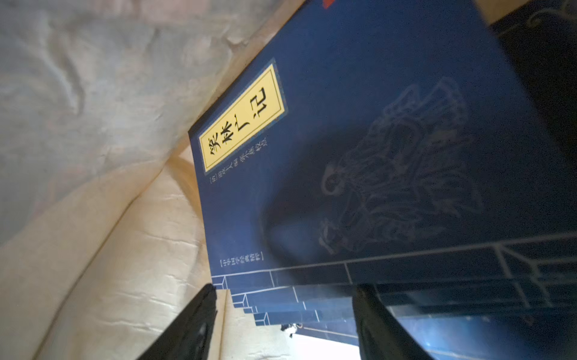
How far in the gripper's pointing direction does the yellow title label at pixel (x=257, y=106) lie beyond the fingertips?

Around 2.4 in to go.

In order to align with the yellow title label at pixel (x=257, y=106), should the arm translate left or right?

It's left for the yellow title label at pixel (x=257, y=106).

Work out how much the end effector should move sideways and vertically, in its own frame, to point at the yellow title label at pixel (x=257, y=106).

Aligning the claw with the yellow title label at pixel (x=257, y=106) in the tool frame takes 0.7 in left and 2.8 in up.

